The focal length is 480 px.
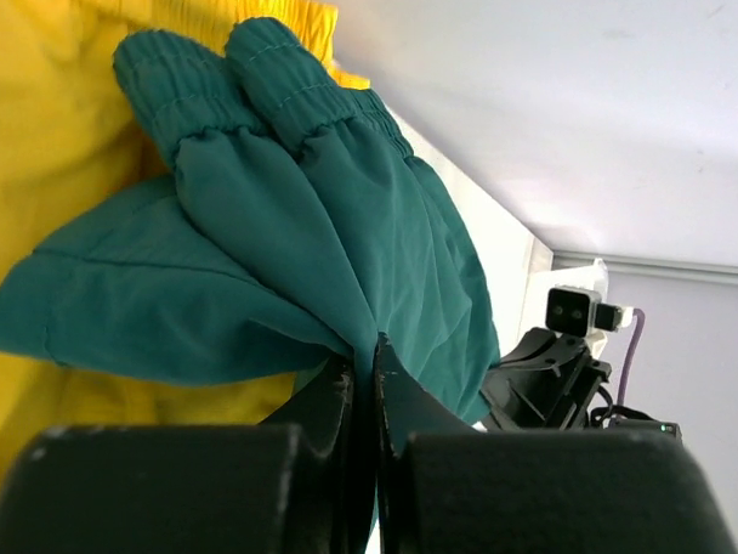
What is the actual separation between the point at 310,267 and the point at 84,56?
127 millimetres

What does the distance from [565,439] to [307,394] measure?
0.065m

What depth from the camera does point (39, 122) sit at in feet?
0.537

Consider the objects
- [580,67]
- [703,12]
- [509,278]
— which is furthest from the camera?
[509,278]

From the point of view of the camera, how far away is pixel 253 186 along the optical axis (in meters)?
0.138

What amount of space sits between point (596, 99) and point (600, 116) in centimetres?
2.9

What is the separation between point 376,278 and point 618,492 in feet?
0.359

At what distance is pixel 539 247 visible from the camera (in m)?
0.822

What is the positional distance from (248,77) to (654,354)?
965 millimetres

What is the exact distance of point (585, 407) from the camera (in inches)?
14.63

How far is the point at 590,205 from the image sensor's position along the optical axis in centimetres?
60.4

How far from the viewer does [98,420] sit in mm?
180

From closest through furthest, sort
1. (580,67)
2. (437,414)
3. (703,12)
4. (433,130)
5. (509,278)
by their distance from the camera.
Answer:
(437,414), (703,12), (580,67), (433,130), (509,278)

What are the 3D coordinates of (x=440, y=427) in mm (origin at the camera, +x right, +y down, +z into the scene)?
(5, 11, 33)

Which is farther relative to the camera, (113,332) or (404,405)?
(113,332)

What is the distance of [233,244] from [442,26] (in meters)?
0.223

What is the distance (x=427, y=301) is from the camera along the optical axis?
17.4cm

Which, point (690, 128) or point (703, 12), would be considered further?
point (690, 128)

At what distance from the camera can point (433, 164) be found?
464 mm

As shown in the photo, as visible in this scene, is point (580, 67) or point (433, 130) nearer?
point (580, 67)

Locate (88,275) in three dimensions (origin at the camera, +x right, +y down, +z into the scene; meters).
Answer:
(-0.079, -0.001, 0.134)

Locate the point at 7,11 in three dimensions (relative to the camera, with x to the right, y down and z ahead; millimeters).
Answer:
(-114, -84, 152)

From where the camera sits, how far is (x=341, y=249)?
132mm
